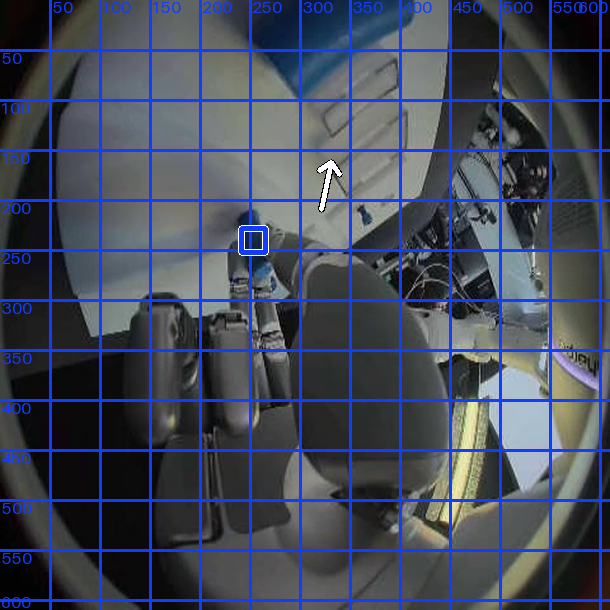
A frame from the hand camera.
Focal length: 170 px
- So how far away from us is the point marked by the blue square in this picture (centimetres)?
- 11.3 cm.
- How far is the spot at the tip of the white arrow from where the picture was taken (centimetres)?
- 10.7 cm.
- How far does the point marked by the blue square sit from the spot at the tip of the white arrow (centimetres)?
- 7.3 cm.
